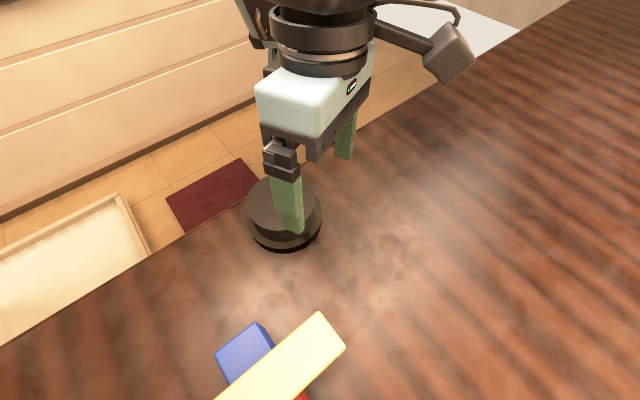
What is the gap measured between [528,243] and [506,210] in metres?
0.055

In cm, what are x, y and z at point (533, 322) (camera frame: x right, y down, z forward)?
(25.7, 14.8, 32.1)

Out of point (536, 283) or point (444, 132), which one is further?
point (444, 132)

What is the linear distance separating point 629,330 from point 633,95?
517mm

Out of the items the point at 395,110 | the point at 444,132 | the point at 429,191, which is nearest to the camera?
the point at 429,191

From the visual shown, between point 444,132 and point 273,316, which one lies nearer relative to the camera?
point 273,316

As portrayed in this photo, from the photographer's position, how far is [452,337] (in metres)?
0.314

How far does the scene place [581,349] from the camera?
0.305 metres

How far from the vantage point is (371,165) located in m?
0.457

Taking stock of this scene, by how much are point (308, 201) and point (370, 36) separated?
0.721 ft

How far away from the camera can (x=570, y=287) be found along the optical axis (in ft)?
1.124

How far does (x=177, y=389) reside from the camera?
0.291 m

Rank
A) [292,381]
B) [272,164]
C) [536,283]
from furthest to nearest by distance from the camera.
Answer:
[536,283]
[292,381]
[272,164]

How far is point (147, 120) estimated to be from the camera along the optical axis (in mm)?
1536

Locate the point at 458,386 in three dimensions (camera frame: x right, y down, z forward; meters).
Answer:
(0.150, 0.202, 0.288)

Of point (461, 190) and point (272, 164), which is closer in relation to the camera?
point (272, 164)

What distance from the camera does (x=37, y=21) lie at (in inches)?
40.69

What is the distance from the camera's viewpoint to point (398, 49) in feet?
7.564

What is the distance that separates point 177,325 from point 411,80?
7.305 feet

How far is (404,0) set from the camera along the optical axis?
0.158m

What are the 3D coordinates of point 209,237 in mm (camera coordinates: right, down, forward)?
(-161, 55, 388)

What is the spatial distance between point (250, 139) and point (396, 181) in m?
1.474

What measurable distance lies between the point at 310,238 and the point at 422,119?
334mm
